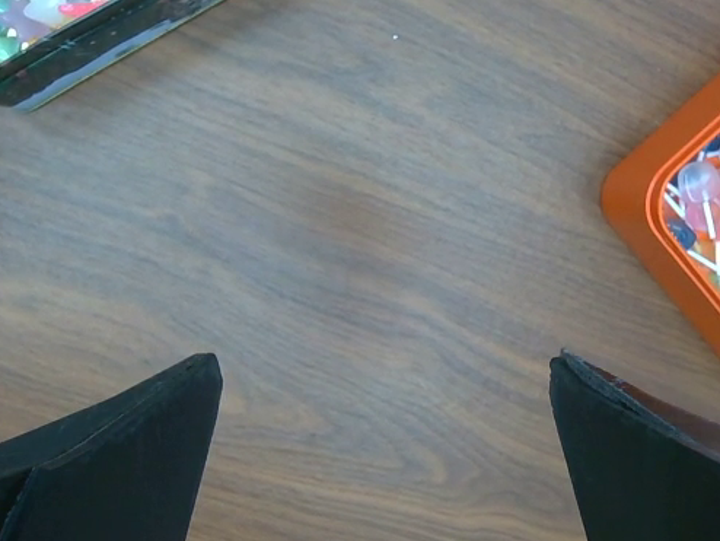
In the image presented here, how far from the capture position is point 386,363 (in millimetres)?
332

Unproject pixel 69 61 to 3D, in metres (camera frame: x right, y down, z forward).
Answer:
(-0.135, -0.097, 0.276)

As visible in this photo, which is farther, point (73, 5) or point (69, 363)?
point (69, 363)

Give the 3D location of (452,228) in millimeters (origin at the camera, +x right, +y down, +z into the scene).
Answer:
(51, -23, 318)

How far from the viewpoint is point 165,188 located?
0.314m

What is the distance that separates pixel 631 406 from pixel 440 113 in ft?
0.759

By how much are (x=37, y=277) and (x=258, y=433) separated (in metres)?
0.151

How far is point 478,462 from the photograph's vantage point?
345 millimetres

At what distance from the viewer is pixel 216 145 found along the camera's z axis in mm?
310

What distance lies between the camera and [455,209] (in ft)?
1.036

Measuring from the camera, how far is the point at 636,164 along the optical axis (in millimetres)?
291

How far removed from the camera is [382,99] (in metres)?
0.305

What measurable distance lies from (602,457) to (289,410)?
0.251m

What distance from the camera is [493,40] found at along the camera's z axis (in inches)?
11.79

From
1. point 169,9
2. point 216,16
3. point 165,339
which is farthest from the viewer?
point 165,339

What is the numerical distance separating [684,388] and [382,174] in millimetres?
224

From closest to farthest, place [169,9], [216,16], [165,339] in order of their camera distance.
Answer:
[169,9] < [216,16] < [165,339]

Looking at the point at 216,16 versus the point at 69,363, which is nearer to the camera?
the point at 216,16

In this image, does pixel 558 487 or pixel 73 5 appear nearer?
pixel 73 5

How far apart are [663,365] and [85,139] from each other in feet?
1.152

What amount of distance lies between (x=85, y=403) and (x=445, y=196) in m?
0.239

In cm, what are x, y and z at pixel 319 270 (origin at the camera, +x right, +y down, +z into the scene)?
(-2.2, 0.0, 32.2)

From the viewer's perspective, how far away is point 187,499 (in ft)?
0.408
